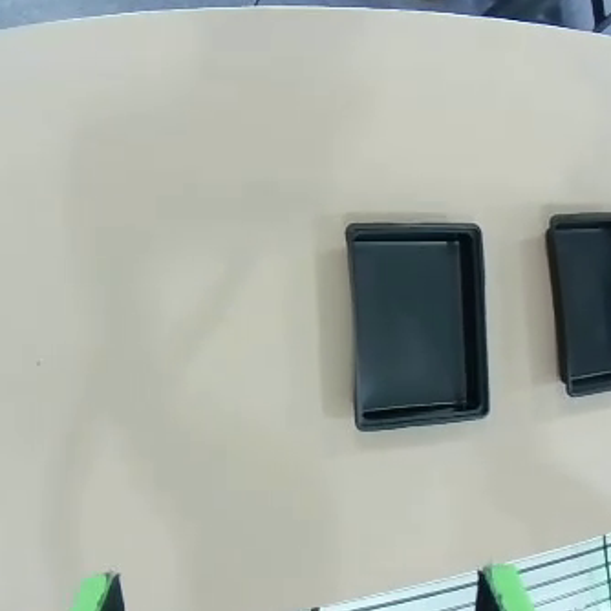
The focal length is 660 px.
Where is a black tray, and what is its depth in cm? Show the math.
Pixel: (416, 273)
Endpoints: (413, 226), (423, 423)
Size in pixels = √((423 - 413)² + (423 - 226)²) = 197 px
Physical size ≈ 18.8 cm
Depth = focal length × physical size / size in pixels = 660 × 18.8 / 197 = 63.0 cm
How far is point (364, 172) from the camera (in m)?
0.610
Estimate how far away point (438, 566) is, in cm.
66.5
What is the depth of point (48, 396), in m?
0.563
